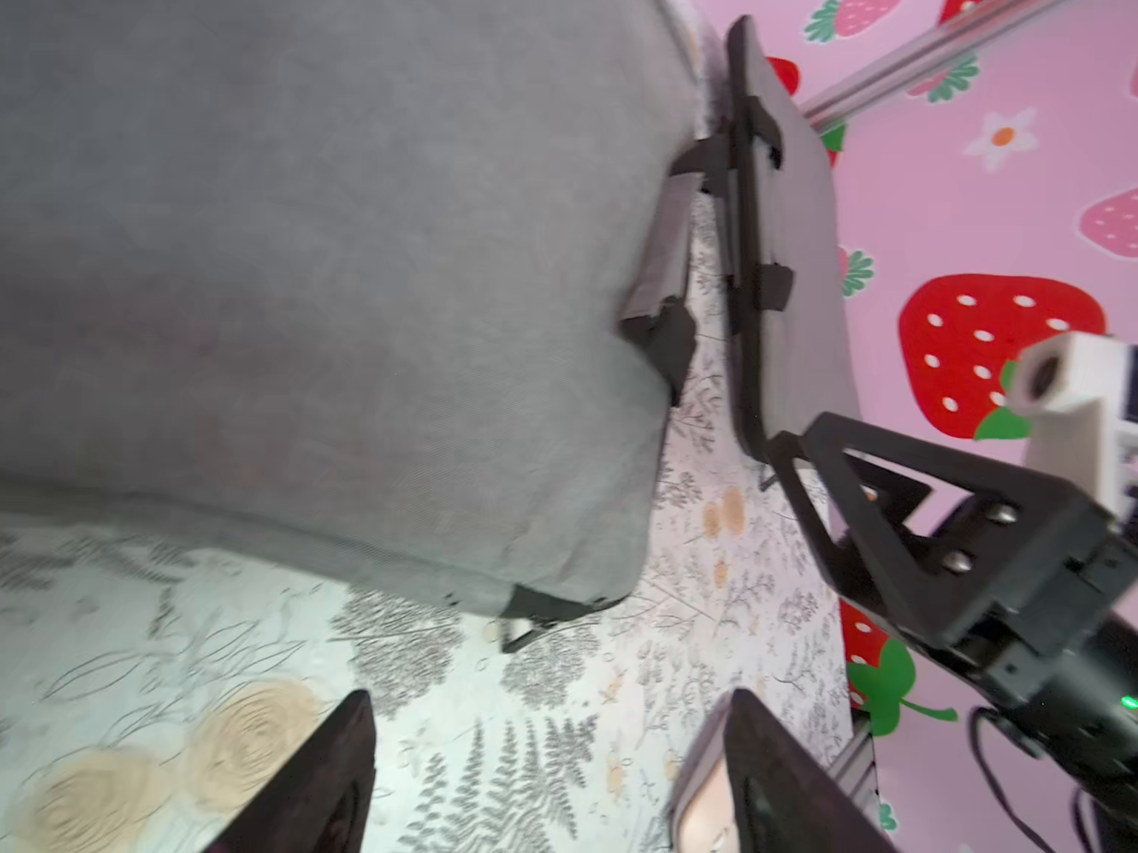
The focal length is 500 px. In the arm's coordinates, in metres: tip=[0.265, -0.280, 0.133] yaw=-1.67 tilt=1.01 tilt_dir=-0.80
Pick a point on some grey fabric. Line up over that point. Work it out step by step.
Grey fabric: at (259, 211)
Spot straight below the gripper: (319, 636)
Gap right in the picture ≈ -0.044 m
Gap up in the picture ≈ 0.121 m
Picture right, in the arm's axes = (cos(yaw), sin(yaw)) = (cos(-1.67), sin(-1.67)) = (-0.099, -0.995)
Picture up, in the arm's axes = (-sin(yaw), cos(yaw)) = (0.995, -0.099)
Move = gap right × picture right + gap up × picture up = -0.044 × (-0.099, -0.995) + 0.121 × (0.995, -0.099) = (0.125, 0.032) m
New position = tip + move = (0.265, -0.280) + (0.125, 0.032) = (0.390, -0.248) m
Distance to move = √(0.125² + 0.032²) = 0.129 m
Lined up already (within 0.02 m)? 0.129 ≥ 0.02, so no
